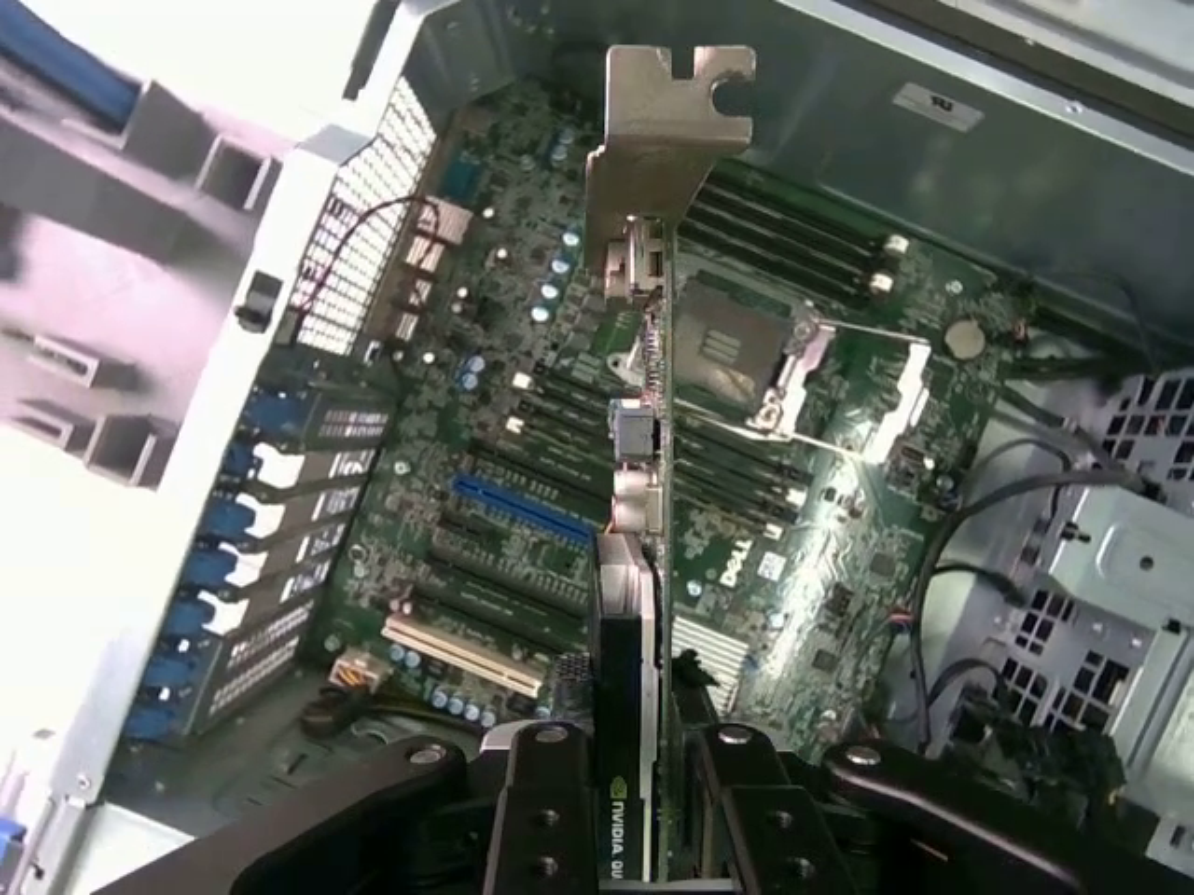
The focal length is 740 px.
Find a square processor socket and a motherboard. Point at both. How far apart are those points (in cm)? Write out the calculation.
Square processor socket: at (728, 344), depth ≈ 37.7 cm
Motherboard: at (844, 345), depth ≈ 37.8 cm
Gap in the image plane ≈ 6.0 cm
Depth gap = 37.8 − 37.7 = 0.1 cm
Distance = √(gap in the image plane² + depth gap²) = √(6.0² + 0.1²) = 6.0 cm
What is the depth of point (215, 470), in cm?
23.3
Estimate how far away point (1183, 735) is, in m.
0.299
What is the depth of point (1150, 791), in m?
0.299
